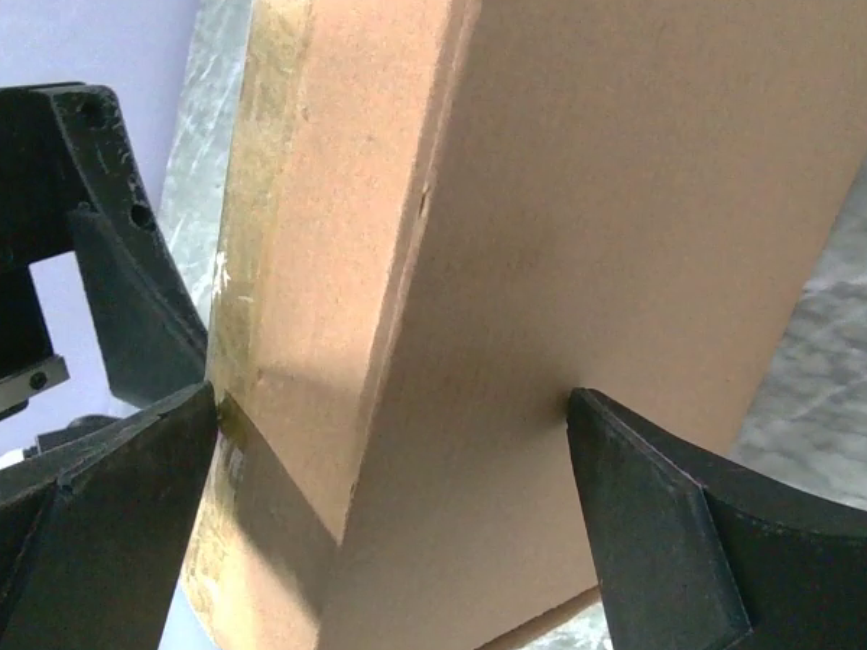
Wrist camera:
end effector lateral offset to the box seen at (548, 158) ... 1.1 inches to the right
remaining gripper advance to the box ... 0.4 inches
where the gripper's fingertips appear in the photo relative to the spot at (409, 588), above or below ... above
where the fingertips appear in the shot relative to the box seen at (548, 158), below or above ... below
